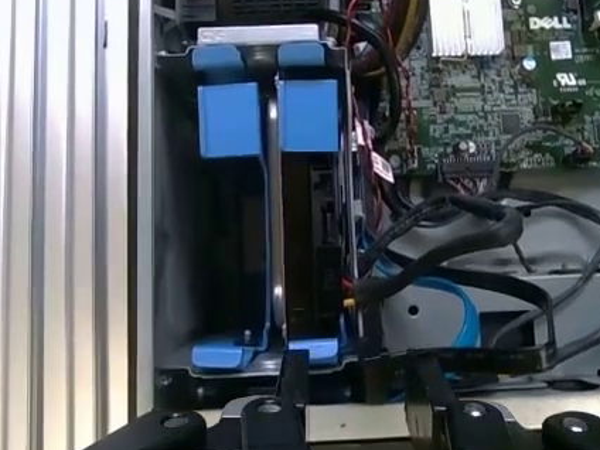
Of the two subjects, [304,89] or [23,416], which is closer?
[304,89]

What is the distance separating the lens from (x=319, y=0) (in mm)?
282

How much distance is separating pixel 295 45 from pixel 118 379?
0.780ft

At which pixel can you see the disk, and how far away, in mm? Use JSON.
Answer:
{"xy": [319, 241], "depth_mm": 197}

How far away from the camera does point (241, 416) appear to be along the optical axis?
0.363 ft

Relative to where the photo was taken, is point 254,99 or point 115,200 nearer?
point 254,99

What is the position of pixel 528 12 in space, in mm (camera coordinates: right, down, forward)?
(142, -133, 339)

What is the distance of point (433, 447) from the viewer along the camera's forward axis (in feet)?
0.372

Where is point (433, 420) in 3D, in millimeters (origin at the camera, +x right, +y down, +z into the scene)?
(27, 39, 113)

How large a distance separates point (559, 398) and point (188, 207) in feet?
0.518

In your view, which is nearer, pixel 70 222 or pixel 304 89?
pixel 304 89

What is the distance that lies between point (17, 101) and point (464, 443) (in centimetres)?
35.5

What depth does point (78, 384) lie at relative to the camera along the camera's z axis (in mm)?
338

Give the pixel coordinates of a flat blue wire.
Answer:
(471,321)

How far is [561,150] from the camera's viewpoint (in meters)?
0.332

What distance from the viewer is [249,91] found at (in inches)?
7.81

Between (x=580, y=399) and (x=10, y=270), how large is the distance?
31.6cm

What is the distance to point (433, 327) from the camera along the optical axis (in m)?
0.243

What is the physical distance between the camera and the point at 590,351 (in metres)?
0.239
